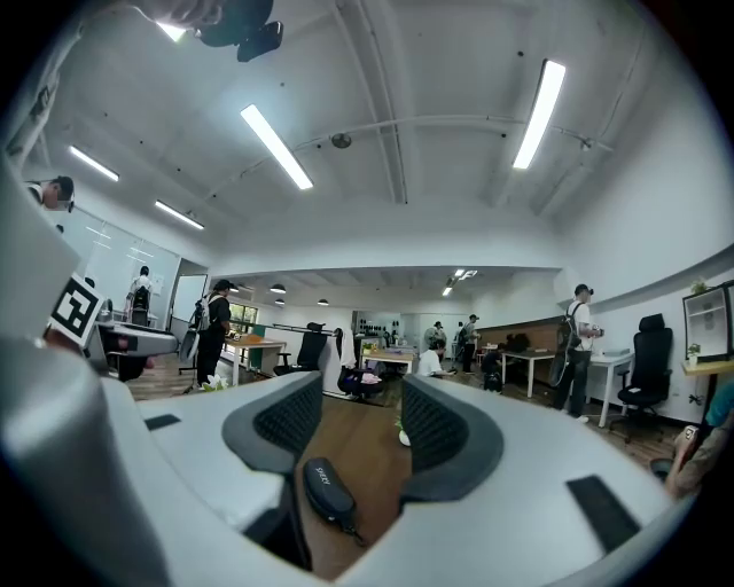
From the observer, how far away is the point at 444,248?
8.374 feet

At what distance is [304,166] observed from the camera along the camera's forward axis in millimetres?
2481

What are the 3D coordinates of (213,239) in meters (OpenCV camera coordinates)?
(-4.459, -1.479, 4.071)

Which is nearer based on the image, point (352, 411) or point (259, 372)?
point (352, 411)

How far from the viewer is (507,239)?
7.447ft

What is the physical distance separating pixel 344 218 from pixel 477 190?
8.120 feet

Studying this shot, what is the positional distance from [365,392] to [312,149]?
3.488 metres

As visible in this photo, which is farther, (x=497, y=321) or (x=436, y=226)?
(x=497, y=321)

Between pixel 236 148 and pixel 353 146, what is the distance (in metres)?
1.972

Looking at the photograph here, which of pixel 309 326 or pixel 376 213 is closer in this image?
pixel 309 326

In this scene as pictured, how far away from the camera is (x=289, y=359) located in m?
2.731

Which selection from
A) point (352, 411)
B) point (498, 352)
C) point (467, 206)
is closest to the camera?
point (352, 411)

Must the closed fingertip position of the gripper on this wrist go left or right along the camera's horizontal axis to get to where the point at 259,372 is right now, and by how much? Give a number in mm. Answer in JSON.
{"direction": "left", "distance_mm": 1968}

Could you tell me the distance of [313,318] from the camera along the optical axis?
581.2 cm

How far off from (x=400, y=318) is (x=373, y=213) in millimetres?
3296

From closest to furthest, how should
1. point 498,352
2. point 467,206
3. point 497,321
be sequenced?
1. point 467,206
2. point 498,352
3. point 497,321

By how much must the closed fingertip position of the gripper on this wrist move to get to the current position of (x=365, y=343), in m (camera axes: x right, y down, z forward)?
(0.025, 0.823, 2.586)

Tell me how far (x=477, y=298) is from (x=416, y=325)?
2.088m

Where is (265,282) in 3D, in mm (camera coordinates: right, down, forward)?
(-3536, -221, 5708)

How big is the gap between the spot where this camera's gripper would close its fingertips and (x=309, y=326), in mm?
2777

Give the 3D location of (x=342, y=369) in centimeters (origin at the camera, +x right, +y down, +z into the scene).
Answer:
(-28.4, 105.5, 211.8)

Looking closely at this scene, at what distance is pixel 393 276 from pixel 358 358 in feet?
10.480

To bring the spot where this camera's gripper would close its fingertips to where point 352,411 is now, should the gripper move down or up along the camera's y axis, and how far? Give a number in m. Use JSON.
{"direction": "down", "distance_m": 0.482}

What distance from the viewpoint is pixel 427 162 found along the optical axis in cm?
211.6

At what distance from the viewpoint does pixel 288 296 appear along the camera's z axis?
6200 millimetres

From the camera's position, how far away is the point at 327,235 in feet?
10.586

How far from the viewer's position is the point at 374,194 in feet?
9.896
